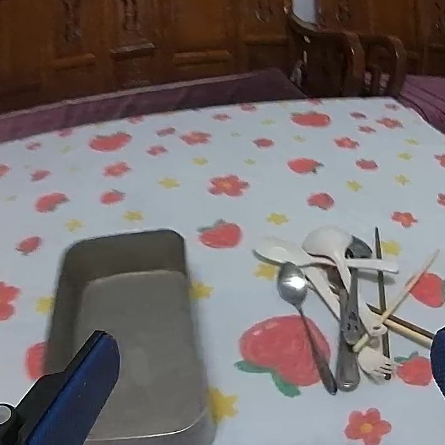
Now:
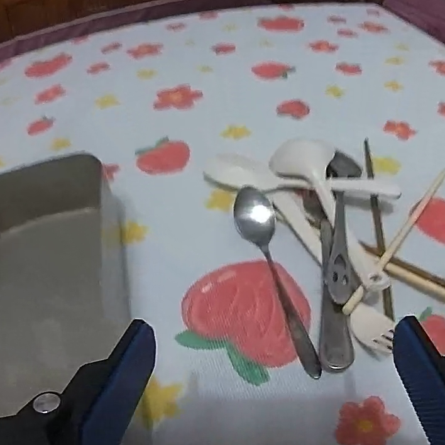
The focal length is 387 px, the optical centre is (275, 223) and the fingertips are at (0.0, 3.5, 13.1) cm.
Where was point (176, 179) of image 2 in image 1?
[231, 253]
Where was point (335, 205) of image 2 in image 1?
[351, 277]
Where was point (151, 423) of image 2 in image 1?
[217, 421]
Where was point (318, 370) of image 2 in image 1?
[335, 389]
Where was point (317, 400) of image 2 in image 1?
[333, 409]
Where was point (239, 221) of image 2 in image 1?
[281, 287]
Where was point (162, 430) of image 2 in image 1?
[223, 426]
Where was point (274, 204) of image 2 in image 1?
[306, 276]
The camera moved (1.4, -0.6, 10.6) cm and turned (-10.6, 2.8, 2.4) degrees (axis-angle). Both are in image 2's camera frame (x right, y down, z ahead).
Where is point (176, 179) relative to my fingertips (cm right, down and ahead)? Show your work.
Match in image 1: (231, 253)
Lens distortion: too large to triangulate
Depth: about 31.2 cm
Right of the camera: about -8.2 cm
Down from the camera: about -3.6 cm
Offset = (right, down, depth) - fingertips = (-8.2, -3.6, 31.2) - (0.0, 3.5, 13.1) = (-8.2, -7.1, 18.1) cm
Between the fingers? no
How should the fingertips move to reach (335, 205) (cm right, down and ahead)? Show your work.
Match in image 1: (351, 277)
Lens distortion: small
With the camera's turn undone = (351, 277) rotated by (10.6, -2.8, -2.4) degrees = (332, 202)
Shift in x = 332 - 335 = -3 px, too small to triangulate
Depth: about 27.4 cm
Right of the camera: about 4.4 cm
Down from the camera: about -1.3 cm
Offset = (right, down, depth) - fingertips = (4.4, -1.3, 27.4) - (0.0, 3.5, 13.1) = (4.4, -4.8, 14.3) cm
Between the fingers? no
